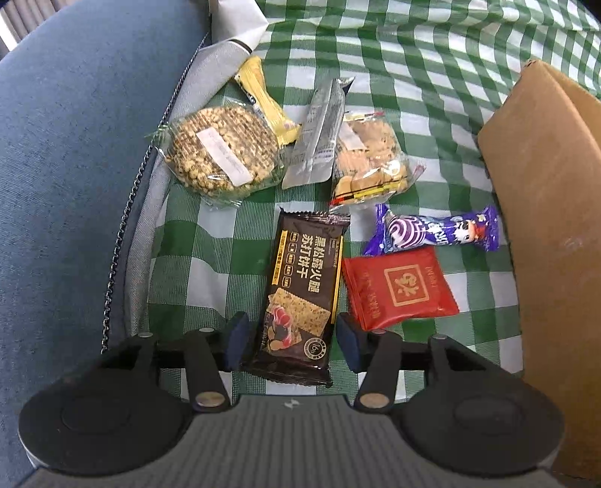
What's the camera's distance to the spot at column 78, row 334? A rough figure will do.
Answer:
~5 inches
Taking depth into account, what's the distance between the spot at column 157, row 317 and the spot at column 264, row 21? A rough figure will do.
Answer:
~12 inches
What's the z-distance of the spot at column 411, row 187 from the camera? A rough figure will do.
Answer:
~9 inches
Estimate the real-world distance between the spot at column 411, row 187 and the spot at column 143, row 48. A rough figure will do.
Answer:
~10 inches
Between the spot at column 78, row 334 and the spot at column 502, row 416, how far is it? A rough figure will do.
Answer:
~7 inches
